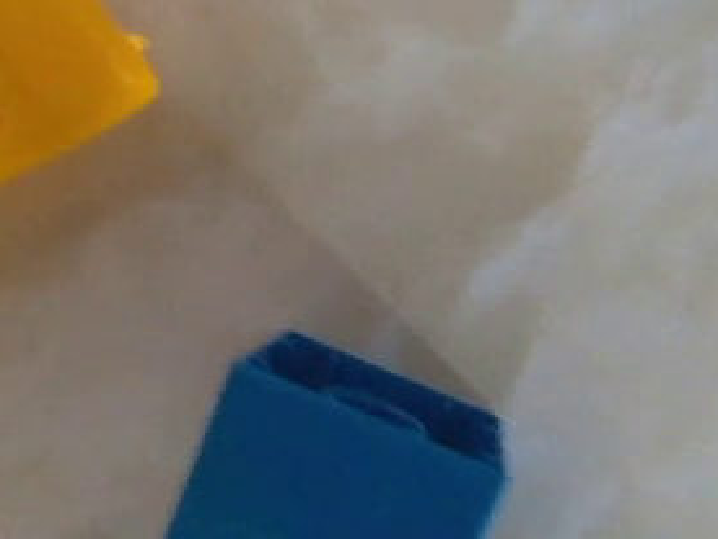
how about the spot at pixel (641, 110), is it farther than 7 cm from the camera
(1) Yes (2) No
Answer:
(1)
How far is the spot at pixel (174, 270) from me, looking through this camera?
(1) 41.0 cm (2) 14.1 cm (3) 24.1 cm (4) 8.3 cm
Answer:
(2)
Camera-to-spot at pixel (141, 221) range?
(1) 7.2 cm (2) 14.1 cm (3) 3.6 cm (4) 1.8 cm
Answer:
(2)
